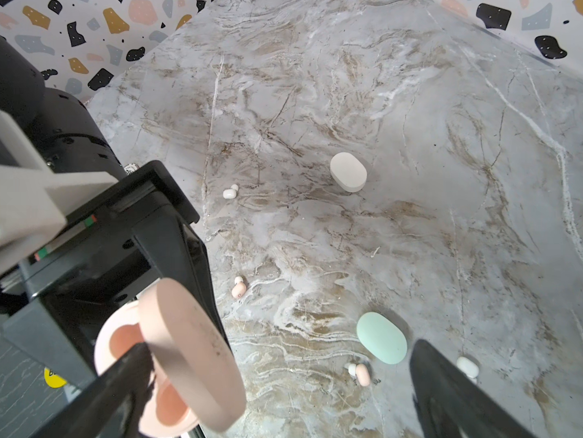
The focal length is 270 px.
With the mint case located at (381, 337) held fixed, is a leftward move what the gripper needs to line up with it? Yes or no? No.
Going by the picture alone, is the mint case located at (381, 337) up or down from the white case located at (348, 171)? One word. Down.
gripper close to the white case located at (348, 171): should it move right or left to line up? Right.
